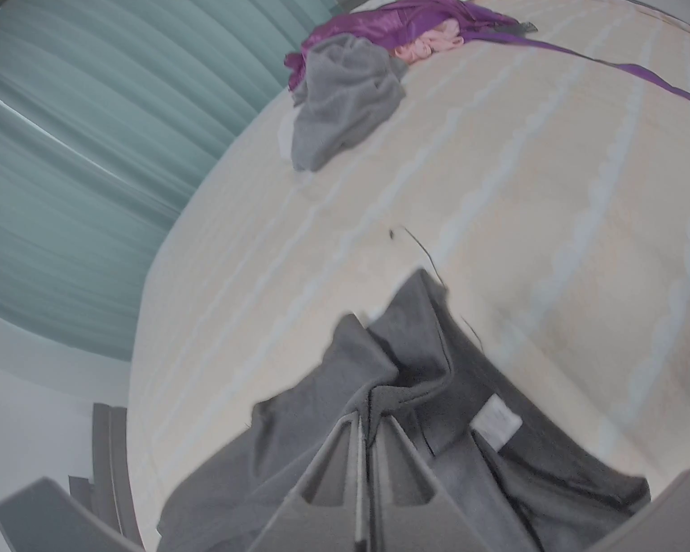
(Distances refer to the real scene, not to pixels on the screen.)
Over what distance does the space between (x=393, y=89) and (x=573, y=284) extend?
1.011 feet

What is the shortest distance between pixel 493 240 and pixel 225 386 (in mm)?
308

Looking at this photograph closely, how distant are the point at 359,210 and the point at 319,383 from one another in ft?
0.530

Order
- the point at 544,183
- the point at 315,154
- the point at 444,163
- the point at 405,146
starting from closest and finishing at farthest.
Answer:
the point at 544,183
the point at 444,163
the point at 405,146
the point at 315,154

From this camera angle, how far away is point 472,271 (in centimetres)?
13.9

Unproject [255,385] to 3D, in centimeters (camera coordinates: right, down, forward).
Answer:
(-9.2, 10.9, 21.3)

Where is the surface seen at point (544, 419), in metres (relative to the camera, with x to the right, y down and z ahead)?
(0.101, 0.071, 0.079)

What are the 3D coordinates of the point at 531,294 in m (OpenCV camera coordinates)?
(0.110, 0.009, 0.112)

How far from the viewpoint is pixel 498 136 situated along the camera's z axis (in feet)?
0.544

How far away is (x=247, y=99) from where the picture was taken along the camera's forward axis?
3.401ft

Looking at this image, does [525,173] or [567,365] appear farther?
[525,173]

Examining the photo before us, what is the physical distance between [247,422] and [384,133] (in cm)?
35.7

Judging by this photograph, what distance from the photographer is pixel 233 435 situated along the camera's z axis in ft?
0.668

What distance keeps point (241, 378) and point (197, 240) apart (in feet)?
1.558

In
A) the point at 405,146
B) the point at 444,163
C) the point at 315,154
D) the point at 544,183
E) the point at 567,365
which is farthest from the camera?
the point at 315,154

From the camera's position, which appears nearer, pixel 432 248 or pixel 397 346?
pixel 397 346

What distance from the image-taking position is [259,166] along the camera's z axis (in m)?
0.485

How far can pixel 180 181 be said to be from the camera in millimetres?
1145

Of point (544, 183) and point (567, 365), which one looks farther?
point (544, 183)

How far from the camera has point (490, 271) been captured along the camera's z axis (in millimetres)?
132

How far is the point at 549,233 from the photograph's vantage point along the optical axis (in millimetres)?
117

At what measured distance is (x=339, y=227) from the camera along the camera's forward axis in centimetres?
23.2

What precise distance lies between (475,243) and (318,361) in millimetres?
149
